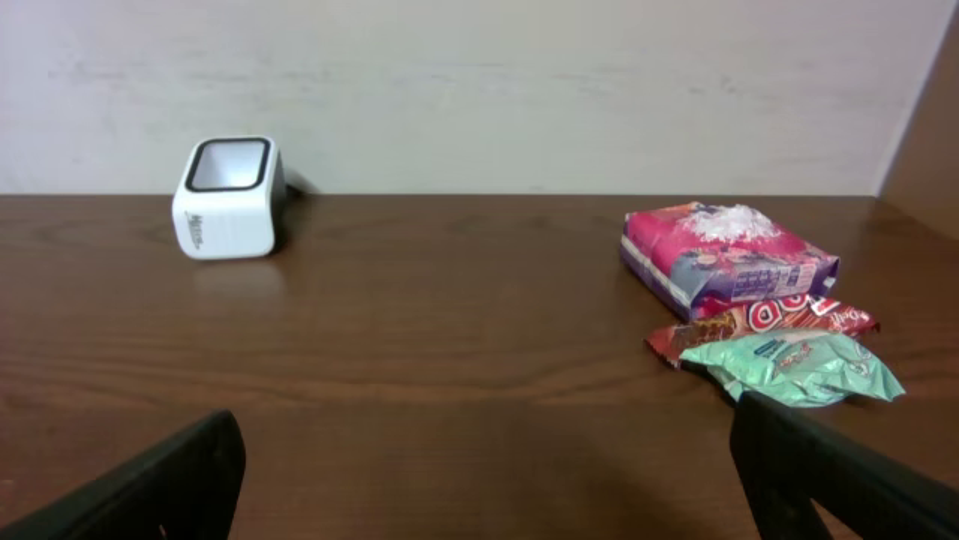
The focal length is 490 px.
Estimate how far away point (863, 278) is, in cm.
46.7
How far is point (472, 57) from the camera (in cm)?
53.0
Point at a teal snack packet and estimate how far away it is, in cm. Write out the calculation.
Pixel: (806, 366)
Edge pixels: (708, 368), (886, 368)
Size in pixels = 886 - 708 = 178 px
Real size ~ 10.9 cm
Distance = focal length * real size / size in pixels = 490 * 10.9 / 178 = 30.0 cm
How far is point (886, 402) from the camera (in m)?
0.328
